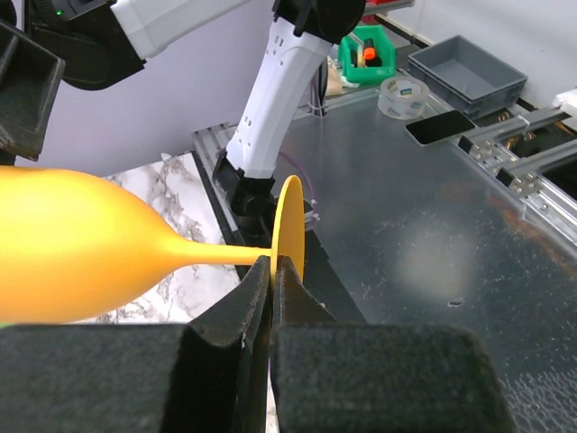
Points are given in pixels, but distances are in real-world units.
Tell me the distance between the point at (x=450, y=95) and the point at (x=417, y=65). 318 mm
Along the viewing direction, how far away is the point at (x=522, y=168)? 676 mm
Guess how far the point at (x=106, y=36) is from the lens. 286 mm
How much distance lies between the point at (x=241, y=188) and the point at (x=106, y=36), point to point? 240 mm
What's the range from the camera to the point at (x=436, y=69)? 2458 mm
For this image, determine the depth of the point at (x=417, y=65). 2393 mm
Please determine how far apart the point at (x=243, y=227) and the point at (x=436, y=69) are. 2429 mm
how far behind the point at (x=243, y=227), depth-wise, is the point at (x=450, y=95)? 1702 mm
